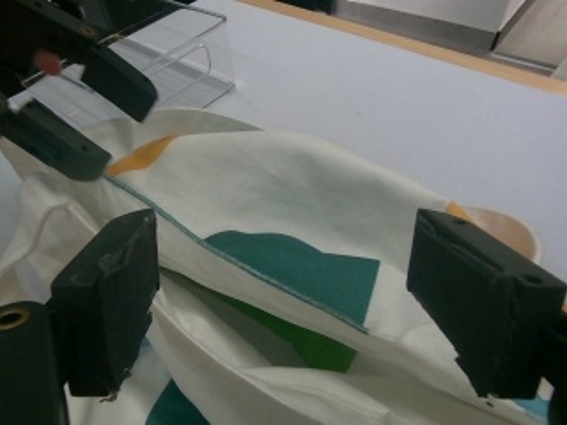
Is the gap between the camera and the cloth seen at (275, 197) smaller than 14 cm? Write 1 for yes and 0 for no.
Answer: 0
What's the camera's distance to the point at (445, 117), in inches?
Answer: Roughly 14.9 in.
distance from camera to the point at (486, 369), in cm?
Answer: I'd say 7.4 cm.
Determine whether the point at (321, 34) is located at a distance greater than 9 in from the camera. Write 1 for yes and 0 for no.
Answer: 1
